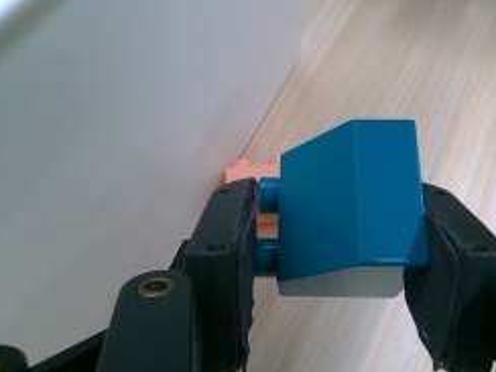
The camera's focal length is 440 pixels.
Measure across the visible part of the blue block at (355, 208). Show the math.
Actual size ~ 3.4 cm
Opposite edges: (279, 208), (423, 208)
Size in the image = 423 - 279 = 144 px
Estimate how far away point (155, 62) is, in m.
0.115
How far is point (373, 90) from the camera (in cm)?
25.0
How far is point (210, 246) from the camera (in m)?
0.078
